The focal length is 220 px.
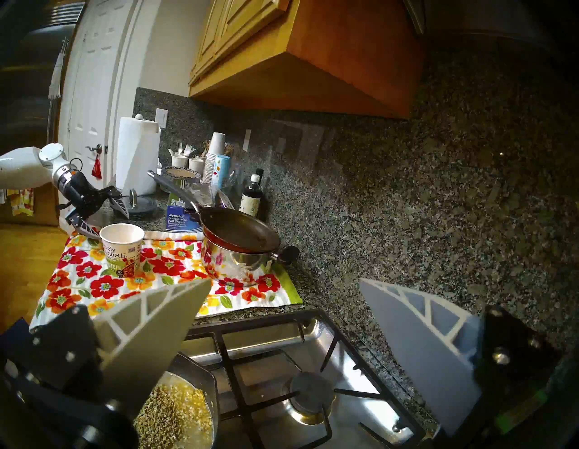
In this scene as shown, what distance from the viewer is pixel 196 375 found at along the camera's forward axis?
214mm

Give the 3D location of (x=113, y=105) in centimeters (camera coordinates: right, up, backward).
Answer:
(-110.8, 75.5, -120.7)

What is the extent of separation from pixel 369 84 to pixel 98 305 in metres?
0.609

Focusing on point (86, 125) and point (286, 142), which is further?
point (86, 125)

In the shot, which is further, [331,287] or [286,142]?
[286,142]

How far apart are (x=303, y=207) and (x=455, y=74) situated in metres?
0.488

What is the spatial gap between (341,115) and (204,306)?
560 mm

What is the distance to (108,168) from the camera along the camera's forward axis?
54.18 inches

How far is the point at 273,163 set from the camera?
0.869 meters

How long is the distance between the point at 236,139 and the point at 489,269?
131.0 centimetres

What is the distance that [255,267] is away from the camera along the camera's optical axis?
1.650 feet

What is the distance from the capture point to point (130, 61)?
1104 millimetres

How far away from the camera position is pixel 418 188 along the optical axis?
376 mm

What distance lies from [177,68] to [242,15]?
3.766 ft

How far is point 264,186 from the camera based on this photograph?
3.053 ft

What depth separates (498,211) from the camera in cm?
26.5

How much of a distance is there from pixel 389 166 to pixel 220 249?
395 millimetres

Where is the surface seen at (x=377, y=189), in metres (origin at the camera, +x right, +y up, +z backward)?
(0.193, 0.070, -0.454)

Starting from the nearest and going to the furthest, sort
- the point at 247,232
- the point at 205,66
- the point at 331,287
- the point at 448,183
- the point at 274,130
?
1. the point at 448,183
2. the point at 331,287
3. the point at 247,232
4. the point at 205,66
5. the point at 274,130

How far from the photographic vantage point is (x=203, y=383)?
209mm

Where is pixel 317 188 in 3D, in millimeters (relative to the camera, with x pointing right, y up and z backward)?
(91, 97, -623)

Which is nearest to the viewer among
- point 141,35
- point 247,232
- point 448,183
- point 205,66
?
point 448,183

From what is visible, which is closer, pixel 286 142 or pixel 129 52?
pixel 286 142
